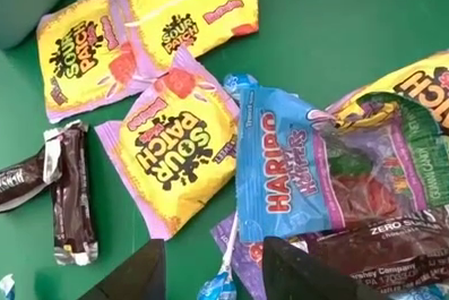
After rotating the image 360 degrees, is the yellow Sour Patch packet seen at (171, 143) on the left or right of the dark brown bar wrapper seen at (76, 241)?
right
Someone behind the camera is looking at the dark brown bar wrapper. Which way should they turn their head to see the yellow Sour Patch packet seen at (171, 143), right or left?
right
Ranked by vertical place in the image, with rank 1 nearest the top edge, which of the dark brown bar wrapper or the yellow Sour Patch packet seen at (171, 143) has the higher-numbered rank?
the dark brown bar wrapper
